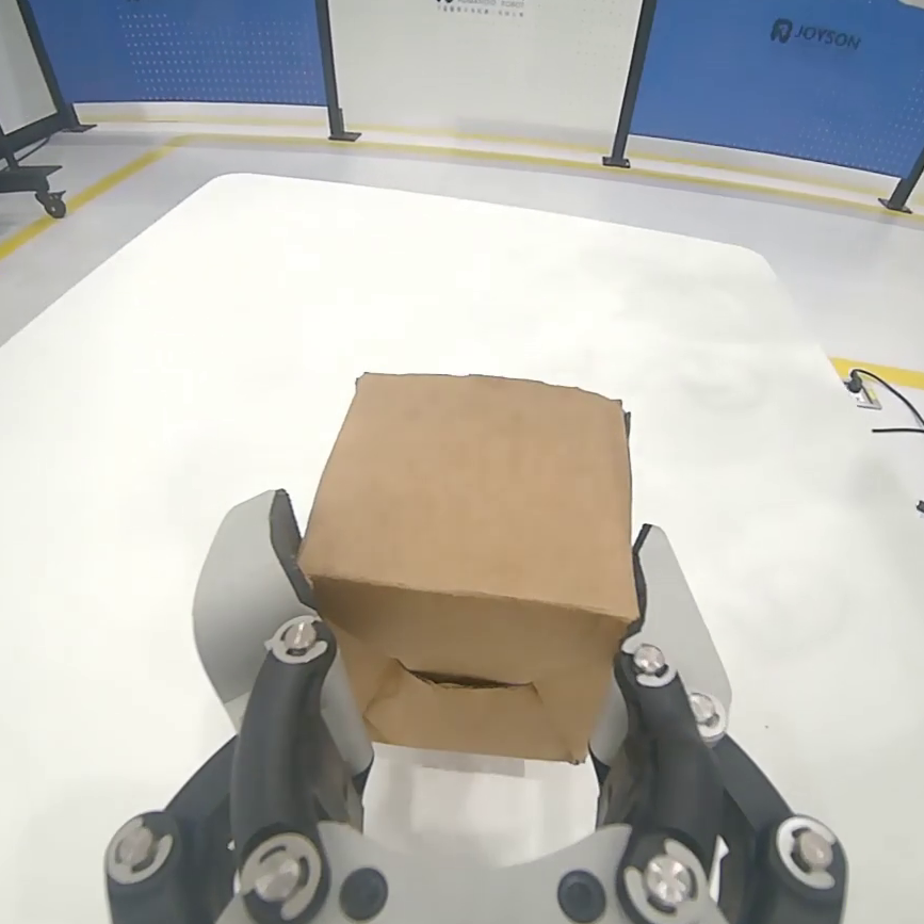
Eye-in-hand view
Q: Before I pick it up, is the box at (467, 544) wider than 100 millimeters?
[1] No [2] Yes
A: 1
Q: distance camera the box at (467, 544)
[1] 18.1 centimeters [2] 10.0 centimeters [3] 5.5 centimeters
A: 2
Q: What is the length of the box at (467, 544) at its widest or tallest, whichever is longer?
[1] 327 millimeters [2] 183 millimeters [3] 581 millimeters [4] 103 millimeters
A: 4
